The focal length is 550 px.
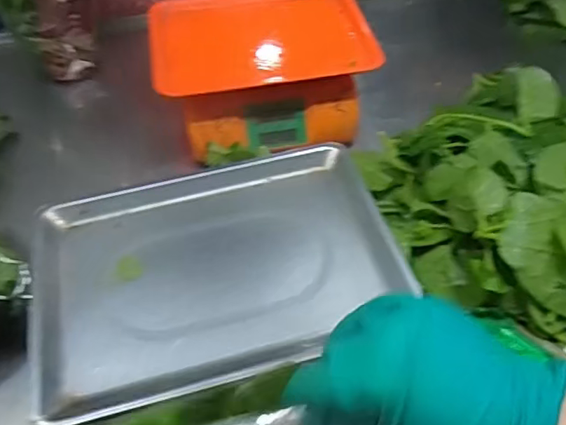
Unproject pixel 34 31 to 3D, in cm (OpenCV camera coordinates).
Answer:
(-35.8, -26.0, 79.7)

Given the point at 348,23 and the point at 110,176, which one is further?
the point at 110,176

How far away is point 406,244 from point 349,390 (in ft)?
1.348

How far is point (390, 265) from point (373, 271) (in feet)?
0.056

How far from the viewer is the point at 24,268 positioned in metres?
0.552

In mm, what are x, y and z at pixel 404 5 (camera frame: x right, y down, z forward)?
(216, -366, 974)

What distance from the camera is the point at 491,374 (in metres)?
0.250

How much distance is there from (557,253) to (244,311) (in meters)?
0.324

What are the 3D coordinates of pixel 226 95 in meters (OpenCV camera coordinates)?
(-0.072, -0.150, 0.708)

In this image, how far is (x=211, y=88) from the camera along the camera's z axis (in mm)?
699

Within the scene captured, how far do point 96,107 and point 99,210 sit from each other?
14.99 inches

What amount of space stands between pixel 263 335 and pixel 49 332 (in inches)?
7.40

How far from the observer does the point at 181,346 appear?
19.59 inches

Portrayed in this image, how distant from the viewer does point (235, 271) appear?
0.541 m

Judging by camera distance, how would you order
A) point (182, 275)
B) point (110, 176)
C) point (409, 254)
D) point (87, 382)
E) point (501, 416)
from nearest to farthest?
point (501, 416) < point (87, 382) < point (182, 275) < point (409, 254) < point (110, 176)

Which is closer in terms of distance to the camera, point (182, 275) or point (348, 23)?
point (182, 275)

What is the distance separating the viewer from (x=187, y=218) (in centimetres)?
57.6

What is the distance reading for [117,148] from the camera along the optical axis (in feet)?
2.988

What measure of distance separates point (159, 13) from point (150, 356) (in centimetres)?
49.1

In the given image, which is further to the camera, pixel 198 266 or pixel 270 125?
pixel 270 125

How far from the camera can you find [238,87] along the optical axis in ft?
2.327

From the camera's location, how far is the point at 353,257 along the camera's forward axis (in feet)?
1.752

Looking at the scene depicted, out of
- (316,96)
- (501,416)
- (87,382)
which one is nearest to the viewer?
(501,416)
